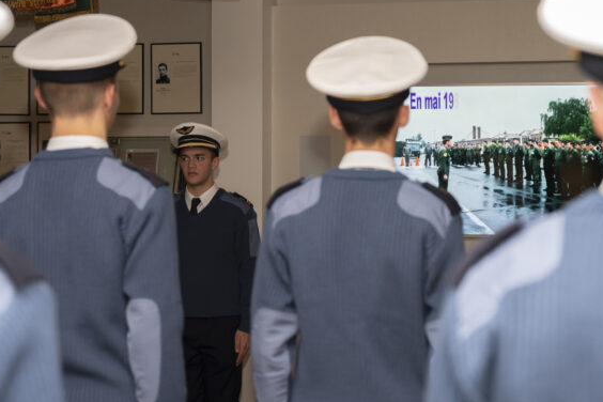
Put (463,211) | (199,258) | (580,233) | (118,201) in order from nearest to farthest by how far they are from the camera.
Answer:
(580,233)
(118,201)
(199,258)
(463,211)

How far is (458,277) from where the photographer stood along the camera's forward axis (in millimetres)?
1283

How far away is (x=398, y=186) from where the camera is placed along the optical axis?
268 cm

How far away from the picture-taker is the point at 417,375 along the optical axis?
2616mm

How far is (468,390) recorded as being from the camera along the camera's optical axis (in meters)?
1.23

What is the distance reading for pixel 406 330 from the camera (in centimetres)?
261

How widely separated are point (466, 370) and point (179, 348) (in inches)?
55.9

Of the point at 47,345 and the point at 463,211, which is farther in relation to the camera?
the point at 463,211

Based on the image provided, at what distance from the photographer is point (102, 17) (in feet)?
9.35

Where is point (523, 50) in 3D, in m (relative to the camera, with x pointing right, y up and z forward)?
(1.42, 0.96, 6.45)

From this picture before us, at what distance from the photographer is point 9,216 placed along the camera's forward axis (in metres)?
2.63

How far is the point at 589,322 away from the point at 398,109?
165cm

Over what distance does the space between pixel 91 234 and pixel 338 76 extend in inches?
30.7

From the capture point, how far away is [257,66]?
6.44m

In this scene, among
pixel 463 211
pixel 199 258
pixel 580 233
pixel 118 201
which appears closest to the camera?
pixel 580 233

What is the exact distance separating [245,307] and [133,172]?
2.93 metres

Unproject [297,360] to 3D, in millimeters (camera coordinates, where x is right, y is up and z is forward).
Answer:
(-10, -435, 2763)

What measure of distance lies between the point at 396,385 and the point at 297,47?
174 inches

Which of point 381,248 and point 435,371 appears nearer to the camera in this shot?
point 435,371

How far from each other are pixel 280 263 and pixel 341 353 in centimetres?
30

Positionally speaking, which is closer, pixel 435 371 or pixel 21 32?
pixel 435 371

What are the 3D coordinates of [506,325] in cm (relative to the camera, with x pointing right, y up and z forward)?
(25, -15, 121)

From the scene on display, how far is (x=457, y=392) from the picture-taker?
4.10 feet
